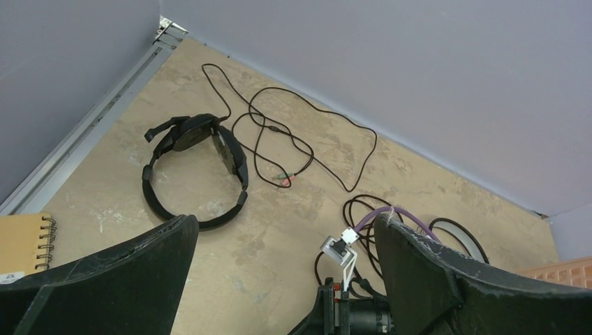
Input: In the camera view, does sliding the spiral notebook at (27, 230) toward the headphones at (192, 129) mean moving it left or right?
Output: right
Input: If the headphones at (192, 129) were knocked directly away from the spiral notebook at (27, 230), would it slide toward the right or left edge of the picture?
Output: right
